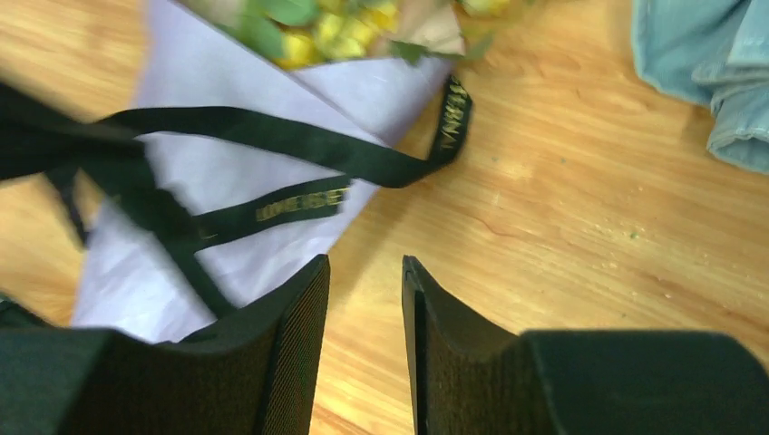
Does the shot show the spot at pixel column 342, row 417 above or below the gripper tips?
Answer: Below.
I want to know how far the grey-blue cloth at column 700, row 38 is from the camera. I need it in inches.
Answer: 9.2 inches.
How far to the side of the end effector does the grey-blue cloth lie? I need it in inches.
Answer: Right: 7.8 inches.
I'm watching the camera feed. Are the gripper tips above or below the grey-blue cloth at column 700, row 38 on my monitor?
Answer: Below.
